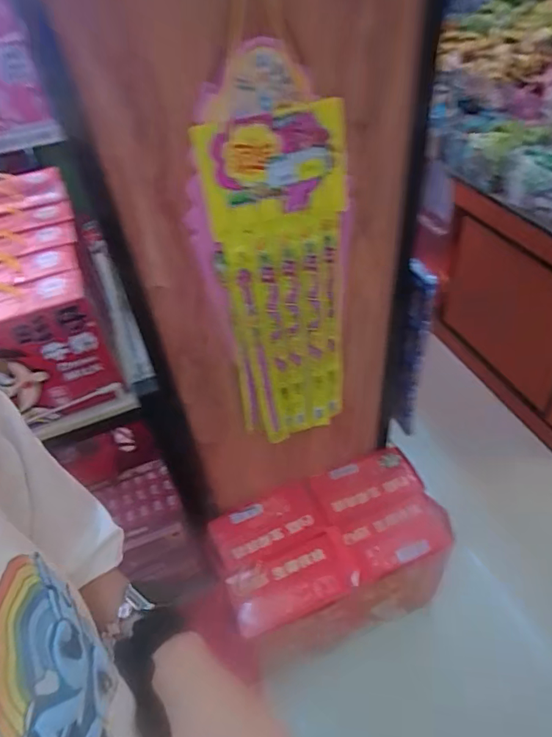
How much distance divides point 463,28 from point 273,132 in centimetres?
192.5

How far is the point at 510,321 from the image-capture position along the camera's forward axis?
6.154ft

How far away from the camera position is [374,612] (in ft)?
4.02

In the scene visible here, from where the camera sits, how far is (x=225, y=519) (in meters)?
1.20

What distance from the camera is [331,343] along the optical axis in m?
0.88

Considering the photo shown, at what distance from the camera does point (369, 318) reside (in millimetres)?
1003

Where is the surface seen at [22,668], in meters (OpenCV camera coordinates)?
(-0.117, 0.139, 0.225)

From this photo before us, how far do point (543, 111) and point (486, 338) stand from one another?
0.82 metres

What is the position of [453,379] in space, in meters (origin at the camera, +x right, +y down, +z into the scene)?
(0.713, 0.045, 1.949)

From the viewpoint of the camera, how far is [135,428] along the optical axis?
55.66 inches

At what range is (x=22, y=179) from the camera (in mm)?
954

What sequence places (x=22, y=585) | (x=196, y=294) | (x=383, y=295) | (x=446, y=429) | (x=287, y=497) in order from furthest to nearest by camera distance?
(x=446, y=429) → (x=287, y=497) → (x=383, y=295) → (x=196, y=294) → (x=22, y=585)

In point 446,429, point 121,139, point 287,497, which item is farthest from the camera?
point 446,429

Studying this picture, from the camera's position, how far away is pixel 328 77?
0.88 metres

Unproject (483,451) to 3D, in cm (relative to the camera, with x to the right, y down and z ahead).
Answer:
(88.8, 35.9, 206.8)

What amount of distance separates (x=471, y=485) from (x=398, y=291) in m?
1.68

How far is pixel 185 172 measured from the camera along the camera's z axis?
60.8cm

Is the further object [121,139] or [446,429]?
[446,429]

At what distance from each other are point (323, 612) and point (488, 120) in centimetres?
174.0

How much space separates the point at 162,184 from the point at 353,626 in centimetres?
112.0

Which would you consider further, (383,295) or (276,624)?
(276,624)

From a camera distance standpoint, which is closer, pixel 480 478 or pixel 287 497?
pixel 287 497

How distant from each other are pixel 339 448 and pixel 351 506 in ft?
0.51
